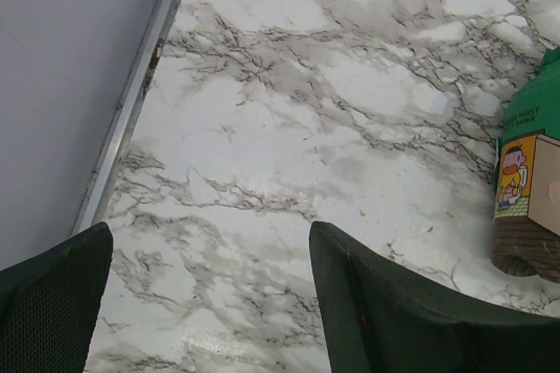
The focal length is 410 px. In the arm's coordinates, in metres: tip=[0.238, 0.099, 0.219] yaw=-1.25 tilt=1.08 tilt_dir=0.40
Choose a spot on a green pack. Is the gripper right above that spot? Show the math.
Green pack: pixel (530, 185)
Going straight down, the gripper lands at: (254, 250)
Error right in the image: about 0.186 m
Error up in the image: about 0.037 m
Image right, in the arm's axes = (cos(yaw), sin(yaw)) = (cos(-1.25), sin(-1.25)) = (0.315, -0.949)
Image up, in the arm's axes = (-sin(yaw), cos(yaw)) = (0.949, 0.315)
Move = error right * image right + error up * image up = 0.186 * (0.315, -0.949) + 0.037 * (0.949, 0.315) = (0.094, -0.165) m
Goal = tip + move = (0.238, 0.099) + (0.094, -0.165) = (0.332, -0.066) m
Length of the move = sqrt(0.094^2 + (-0.165)^2) = 0.190 m
Lined up (within 0.02 m)? 0.190 >= 0.02, so no
